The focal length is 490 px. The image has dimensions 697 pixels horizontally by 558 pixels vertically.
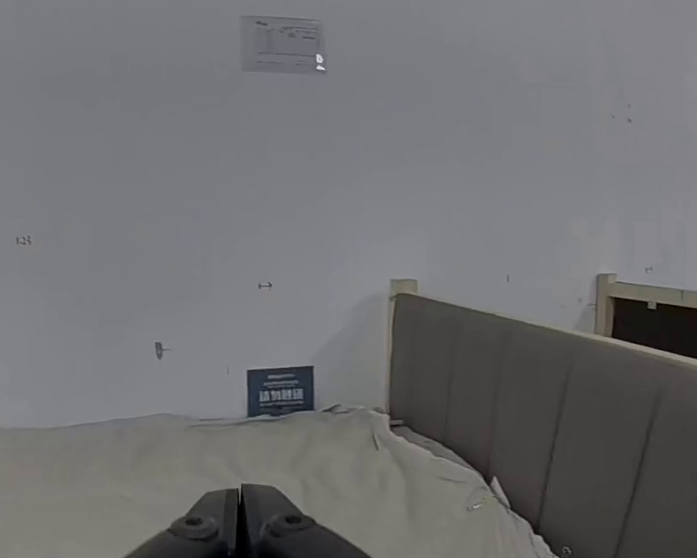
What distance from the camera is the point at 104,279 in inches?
43.15

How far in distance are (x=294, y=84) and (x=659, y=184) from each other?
1498 millimetres

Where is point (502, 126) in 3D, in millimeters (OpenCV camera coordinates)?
(491, -465, 1454)

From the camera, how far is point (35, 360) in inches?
41.06

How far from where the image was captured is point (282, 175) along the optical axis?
1.233m

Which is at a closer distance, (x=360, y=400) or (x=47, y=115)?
(x=47, y=115)

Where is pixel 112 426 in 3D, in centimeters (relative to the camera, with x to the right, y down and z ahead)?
(-56.0, 36.4, 105.8)

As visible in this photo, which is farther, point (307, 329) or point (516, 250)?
point (516, 250)

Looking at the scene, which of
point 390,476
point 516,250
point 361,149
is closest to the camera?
point 390,476

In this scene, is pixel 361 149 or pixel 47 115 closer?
pixel 47 115

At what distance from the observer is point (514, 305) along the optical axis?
150.5cm

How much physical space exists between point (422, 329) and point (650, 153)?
137.0 centimetres

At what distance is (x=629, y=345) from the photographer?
0.571 meters

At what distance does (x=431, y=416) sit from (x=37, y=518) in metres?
0.772

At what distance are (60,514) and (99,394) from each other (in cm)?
51.1

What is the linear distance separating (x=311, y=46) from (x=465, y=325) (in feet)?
2.755

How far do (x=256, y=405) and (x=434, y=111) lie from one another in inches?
37.75

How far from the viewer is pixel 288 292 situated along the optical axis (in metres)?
1.258

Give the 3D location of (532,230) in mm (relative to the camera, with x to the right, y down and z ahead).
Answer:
(591, -152, 1513)

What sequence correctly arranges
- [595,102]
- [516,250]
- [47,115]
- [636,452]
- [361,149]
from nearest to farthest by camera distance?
[636,452] < [47,115] < [361,149] < [516,250] < [595,102]

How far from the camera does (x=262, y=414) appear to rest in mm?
1253

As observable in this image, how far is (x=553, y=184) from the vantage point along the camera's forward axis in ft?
5.033

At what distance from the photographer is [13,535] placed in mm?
548
